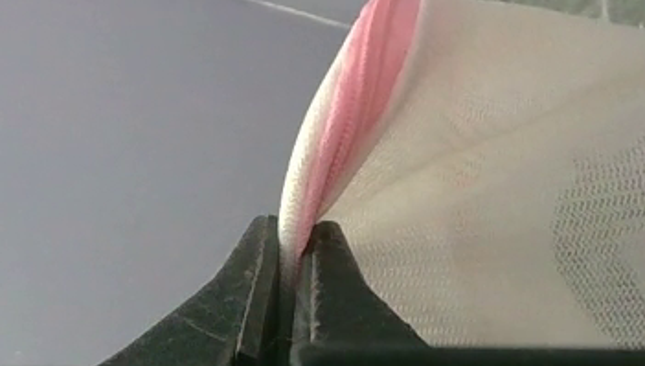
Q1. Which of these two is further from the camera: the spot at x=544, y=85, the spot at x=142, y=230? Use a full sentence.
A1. Depth comparison of the spot at x=544, y=85 and the spot at x=142, y=230: the farther is the spot at x=142, y=230.

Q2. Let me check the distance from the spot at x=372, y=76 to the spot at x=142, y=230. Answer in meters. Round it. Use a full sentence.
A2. distance from the spot at x=372, y=76 to the spot at x=142, y=230 is roughly 0.77 meters

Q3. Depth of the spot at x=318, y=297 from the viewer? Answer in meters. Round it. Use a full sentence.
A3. The distance from the camera to the spot at x=318, y=297 is 0.10 meters.

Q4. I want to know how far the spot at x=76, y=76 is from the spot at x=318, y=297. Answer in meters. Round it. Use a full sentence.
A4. In the real scene, the spot at x=76, y=76 and the spot at x=318, y=297 are separated by 0.88 meters, point to point.

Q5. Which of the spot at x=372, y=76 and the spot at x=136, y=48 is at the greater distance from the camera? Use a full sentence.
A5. Between the spot at x=372, y=76 and the spot at x=136, y=48, the one lying at greater depth is the spot at x=136, y=48.

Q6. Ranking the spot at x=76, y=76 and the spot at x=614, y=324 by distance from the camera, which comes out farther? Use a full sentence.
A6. Of the spot at x=76, y=76 and the spot at x=614, y=324, the one with the larger depth is the spot at x=76, y=76.

